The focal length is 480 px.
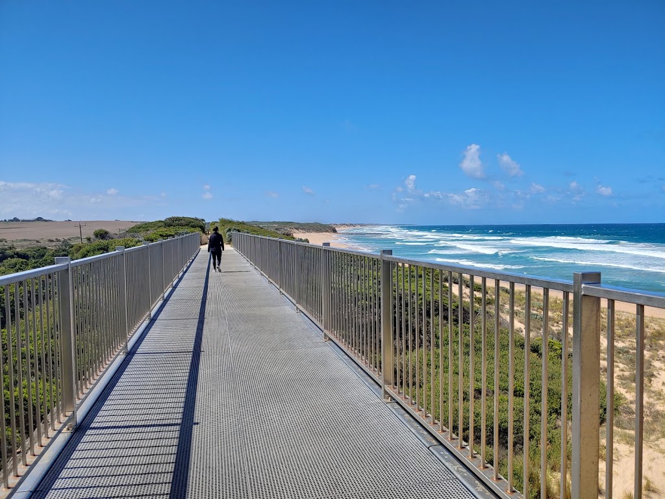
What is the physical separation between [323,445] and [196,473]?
2.94ft

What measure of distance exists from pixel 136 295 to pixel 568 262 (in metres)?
35.9

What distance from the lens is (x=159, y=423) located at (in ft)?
12.5

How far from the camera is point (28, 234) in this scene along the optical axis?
62.2 meters

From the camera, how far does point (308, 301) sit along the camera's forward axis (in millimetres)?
7555

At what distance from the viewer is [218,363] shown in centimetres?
552

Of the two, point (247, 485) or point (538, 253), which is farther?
point (538, 253)

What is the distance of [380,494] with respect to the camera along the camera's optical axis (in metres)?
2.78

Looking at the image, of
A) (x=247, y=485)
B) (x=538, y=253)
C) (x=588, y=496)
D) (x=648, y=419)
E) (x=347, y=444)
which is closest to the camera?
(x=588, y=496)

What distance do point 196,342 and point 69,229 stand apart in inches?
3126

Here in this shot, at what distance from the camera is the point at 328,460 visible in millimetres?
3207

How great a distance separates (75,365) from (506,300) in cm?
1385

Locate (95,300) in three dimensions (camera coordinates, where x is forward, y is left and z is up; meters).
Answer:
(4.61, 2.28, -0.49)

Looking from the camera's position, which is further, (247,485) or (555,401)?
(555,401)

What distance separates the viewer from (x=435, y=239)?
7375cm

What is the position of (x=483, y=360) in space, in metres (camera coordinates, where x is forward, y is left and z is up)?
(2.87, -0.90, -0.66)

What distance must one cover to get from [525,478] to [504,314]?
9647mm

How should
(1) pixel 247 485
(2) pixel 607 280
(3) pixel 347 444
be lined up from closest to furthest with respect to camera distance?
(1) pixel 247 485, (3) pixel 347 444, (2) pixel 607 280

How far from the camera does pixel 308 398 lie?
14.4 feet

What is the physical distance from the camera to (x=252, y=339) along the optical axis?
666 cm

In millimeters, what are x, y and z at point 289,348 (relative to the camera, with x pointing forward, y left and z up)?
(6184, 548, -1277)

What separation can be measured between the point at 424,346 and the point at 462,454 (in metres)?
0.80

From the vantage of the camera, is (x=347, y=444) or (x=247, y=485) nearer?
(x=247, y=485)
